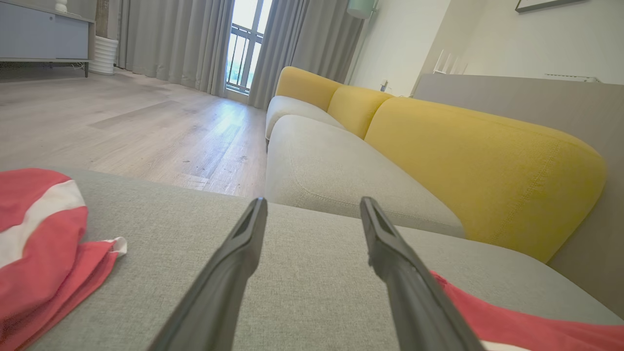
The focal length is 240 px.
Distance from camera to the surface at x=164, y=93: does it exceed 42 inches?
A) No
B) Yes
B) Yes
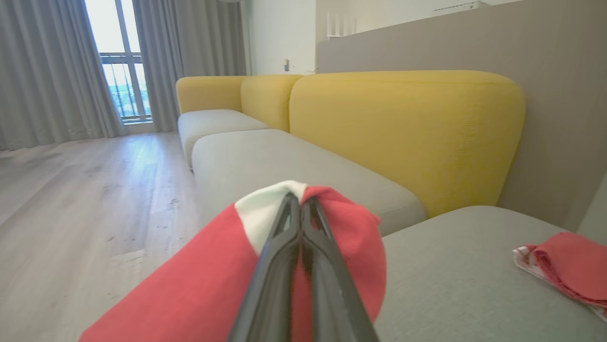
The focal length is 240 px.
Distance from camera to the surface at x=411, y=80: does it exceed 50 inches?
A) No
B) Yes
A) No
